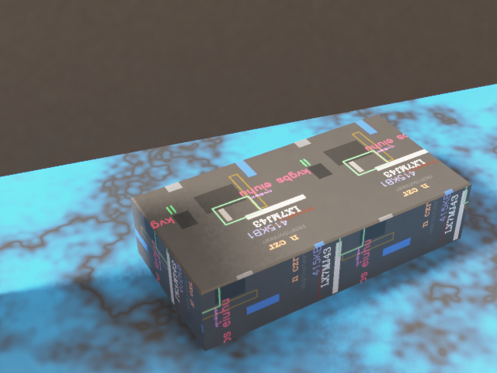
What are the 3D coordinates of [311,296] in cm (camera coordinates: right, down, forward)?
(2.6, 4.6, 31.3)

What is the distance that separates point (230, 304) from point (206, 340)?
0.018 m

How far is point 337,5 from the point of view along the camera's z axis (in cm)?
67.3

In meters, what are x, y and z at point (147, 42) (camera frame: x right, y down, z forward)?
(-0.086, -0.122, 0.636)

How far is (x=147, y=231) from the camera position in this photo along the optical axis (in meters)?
0.317

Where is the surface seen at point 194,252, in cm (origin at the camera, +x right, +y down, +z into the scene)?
(-2.1, 2.6, 29.5)

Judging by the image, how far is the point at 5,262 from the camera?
341mm

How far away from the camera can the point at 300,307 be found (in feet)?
1.029

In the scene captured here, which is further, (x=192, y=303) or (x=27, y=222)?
(x=27, y=222)

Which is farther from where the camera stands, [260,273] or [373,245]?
[373,245]

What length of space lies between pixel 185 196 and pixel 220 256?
0.041 m

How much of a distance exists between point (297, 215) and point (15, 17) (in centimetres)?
37.2

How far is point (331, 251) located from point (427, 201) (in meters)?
0.050

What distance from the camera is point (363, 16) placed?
688 mm

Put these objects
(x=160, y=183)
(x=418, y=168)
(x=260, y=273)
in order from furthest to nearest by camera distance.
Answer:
(x=160, y=183) > (x=418, y=168) > (x=260, y=273)

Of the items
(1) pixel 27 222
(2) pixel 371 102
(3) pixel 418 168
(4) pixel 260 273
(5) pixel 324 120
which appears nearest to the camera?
(4) pixel 260 273

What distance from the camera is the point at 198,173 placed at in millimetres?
392

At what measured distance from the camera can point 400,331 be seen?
1.000ft

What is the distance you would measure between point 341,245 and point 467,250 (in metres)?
0.073

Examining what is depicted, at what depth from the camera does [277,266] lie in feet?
0.956

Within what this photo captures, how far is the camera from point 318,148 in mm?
352

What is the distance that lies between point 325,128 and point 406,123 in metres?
0.046

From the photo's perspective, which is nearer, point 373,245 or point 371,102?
point 373,245
